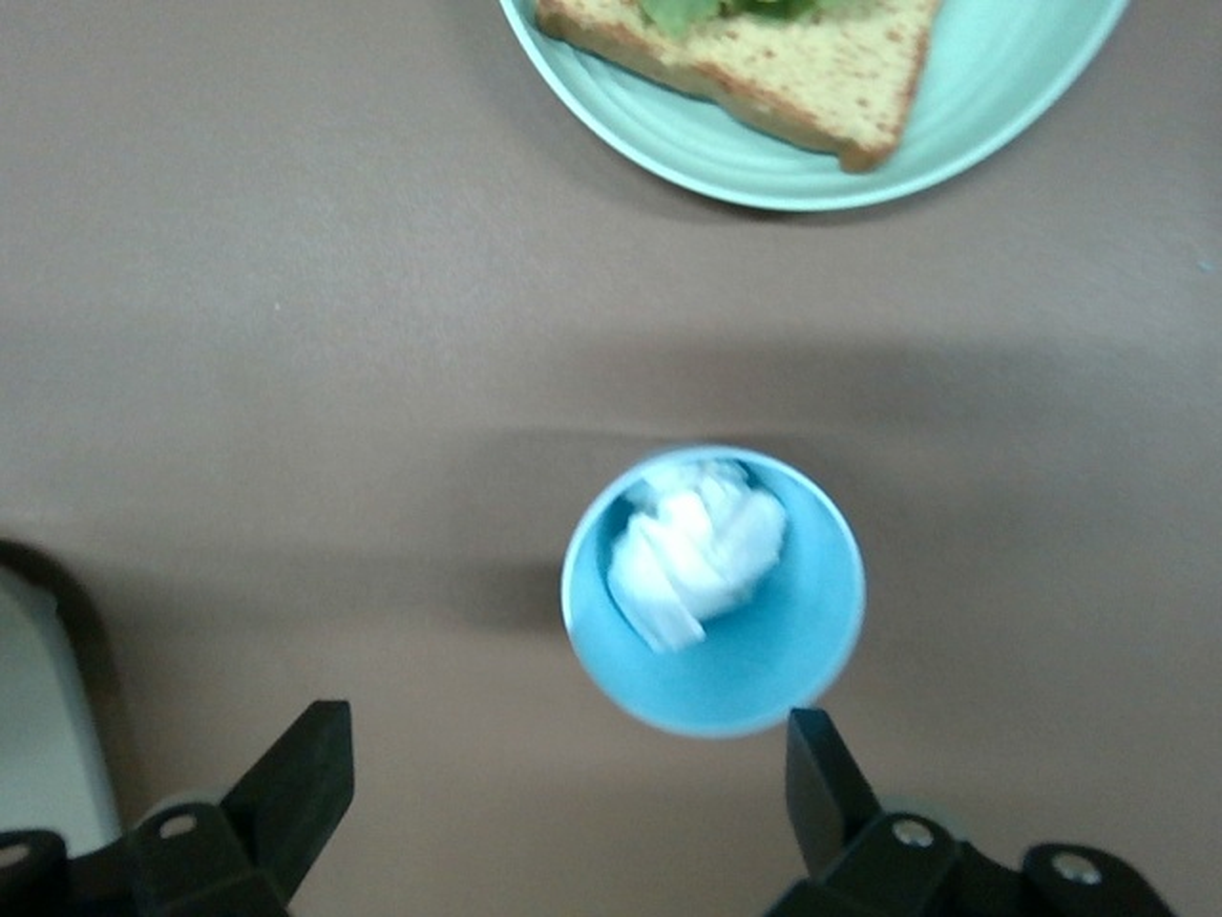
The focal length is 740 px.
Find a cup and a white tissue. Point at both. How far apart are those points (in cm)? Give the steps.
Cup: at (778, 650), depth ≈ 22.0 cm
White tissue: at (701, 535), depth ≈ 22.6 cm
Gap in the image plane ≈ 4.0 cm
Depth gap = 22.6 - 22.0 = 0.6 cm
Total distance = √(gap in the image plane² + depth gap²) = √(4.0² + 0.6²) = 4.0 cm
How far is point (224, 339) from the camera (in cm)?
26.3
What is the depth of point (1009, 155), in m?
0.246
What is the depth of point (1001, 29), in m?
0.232
